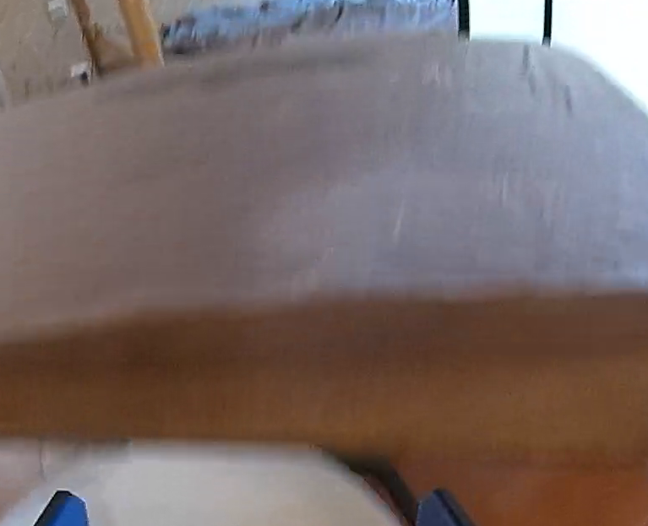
- depth order the spot at pixel (458, 120) vs the wooden table at (281, 224) - farther: spot at pixel (458, 120)
- depth order the spot at pixel (287, 140) vs the spot at pixel (381, 524) - farther: spot at pixel (287, 140)
- depth order the spot at pixel (57, 68) vs the spot at pixel (336, 398) - farther: spot at pixel (57, 68)
